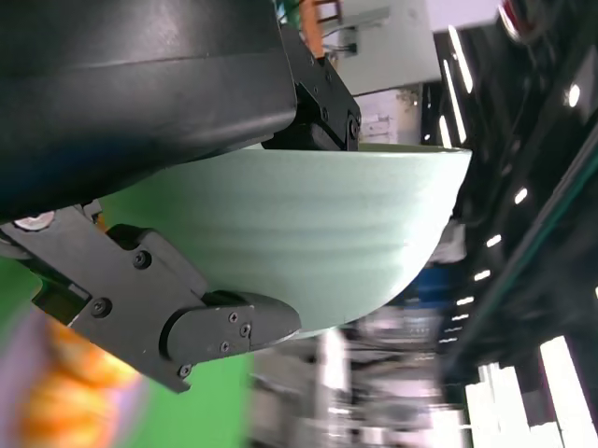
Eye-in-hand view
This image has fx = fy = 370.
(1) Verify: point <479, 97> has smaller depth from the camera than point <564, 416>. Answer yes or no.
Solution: No
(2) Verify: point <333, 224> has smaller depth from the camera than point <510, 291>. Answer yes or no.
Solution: Yes
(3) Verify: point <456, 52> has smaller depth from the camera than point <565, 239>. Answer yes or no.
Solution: No
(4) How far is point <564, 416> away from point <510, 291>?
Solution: 1.54 m
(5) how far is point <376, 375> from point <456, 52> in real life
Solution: 4.85 m
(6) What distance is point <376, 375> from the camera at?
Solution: 5.45 m
